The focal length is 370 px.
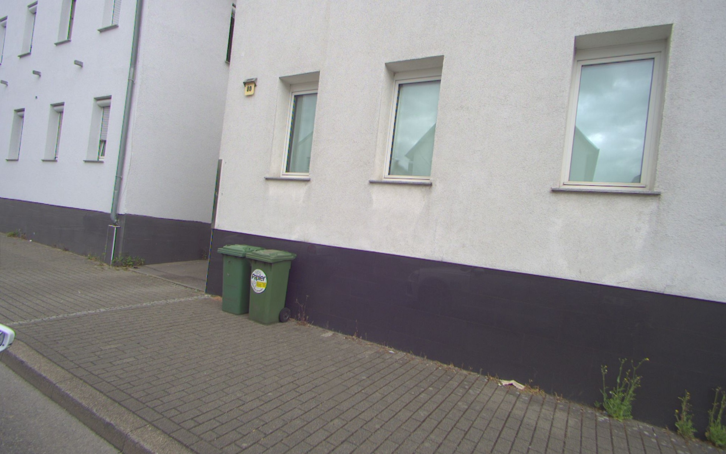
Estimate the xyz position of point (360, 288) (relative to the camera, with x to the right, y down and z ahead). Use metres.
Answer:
(-0.05, 0.62, 4.74)

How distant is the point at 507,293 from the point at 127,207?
7597 millimetres

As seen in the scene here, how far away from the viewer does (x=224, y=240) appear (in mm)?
6065

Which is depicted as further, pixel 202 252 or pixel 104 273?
pixel 202 252

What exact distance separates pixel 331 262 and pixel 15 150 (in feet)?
39.0

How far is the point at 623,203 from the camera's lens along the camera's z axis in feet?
11.4

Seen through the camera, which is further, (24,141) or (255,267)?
(24,141)

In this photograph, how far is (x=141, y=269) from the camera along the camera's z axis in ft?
25.6

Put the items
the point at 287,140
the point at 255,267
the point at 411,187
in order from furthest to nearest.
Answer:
the point at 287,140
the point at 255,267
the point at 411,187

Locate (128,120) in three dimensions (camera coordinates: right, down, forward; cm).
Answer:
(-490, -234, 775)

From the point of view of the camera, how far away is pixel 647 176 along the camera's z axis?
3614mm

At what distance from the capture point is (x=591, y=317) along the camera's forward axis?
11.4 feet

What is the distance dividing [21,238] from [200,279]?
6532 mm

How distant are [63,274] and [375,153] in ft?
19.8

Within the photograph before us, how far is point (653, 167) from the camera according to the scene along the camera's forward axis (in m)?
3.57

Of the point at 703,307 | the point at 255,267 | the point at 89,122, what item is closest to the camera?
the point at 703,307

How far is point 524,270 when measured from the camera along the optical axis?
3839 millimetres

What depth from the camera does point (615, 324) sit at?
134 inches

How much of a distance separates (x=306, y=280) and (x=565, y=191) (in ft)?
10.9

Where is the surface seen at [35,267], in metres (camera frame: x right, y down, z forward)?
(-6.14, 0.54, 6.96)

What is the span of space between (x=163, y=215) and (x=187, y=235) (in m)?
0.75

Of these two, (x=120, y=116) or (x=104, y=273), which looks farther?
(x=120, y=116)

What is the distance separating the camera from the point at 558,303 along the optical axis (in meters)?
3.65
